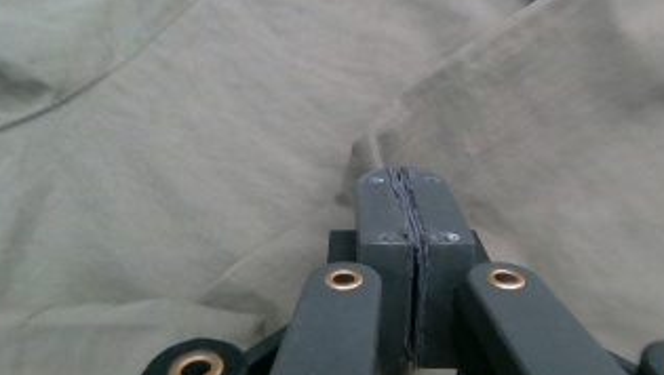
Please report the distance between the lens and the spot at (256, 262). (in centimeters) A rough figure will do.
10cm.

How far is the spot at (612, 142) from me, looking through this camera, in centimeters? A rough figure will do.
11cm.

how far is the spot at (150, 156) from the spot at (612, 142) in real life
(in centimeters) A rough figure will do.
13cm.

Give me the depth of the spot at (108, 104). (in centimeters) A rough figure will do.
15cm.

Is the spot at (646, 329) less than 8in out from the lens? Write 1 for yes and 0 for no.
1

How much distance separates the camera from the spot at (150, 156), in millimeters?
142mm.

